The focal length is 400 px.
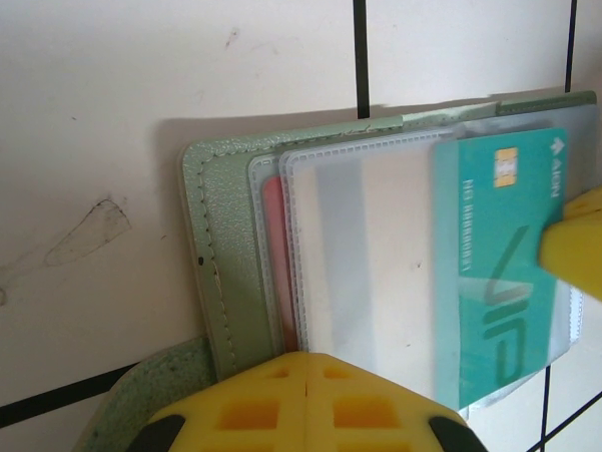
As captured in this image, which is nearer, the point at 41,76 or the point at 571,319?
the point at 41,76

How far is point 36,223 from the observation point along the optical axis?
0.07m

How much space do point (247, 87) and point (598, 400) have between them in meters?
0.24

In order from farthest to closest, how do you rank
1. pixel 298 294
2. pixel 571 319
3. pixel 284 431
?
pixel 571 319 → pixel 298 294 → pixel 284 431

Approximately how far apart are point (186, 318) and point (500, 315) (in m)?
0.10

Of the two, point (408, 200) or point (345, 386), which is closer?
point (345, 386)

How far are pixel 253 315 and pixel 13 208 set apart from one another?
48 mm

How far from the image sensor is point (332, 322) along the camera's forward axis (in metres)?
0.10

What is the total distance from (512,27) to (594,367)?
0.566ft

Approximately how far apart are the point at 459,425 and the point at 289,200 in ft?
0.17

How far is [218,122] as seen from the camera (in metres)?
0.08

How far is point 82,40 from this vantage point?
66mm

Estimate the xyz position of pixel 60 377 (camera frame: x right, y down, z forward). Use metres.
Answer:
(-0.044, 0.028, 0.072)

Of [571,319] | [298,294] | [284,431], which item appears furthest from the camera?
[571,319]

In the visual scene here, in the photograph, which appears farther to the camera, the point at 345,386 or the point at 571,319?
the point at 571,319

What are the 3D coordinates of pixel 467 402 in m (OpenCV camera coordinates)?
(0.054, 0.057, 0.128)

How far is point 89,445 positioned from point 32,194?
0.05 metres

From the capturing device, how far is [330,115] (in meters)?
0.09

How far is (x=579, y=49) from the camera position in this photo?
147 millimetres

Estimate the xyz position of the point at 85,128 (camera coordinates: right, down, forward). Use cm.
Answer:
(-3.7, -1.7, 6.8)

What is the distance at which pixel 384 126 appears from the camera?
99mm

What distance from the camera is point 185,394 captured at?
3.30 inches

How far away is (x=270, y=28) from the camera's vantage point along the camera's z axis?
0.08 m
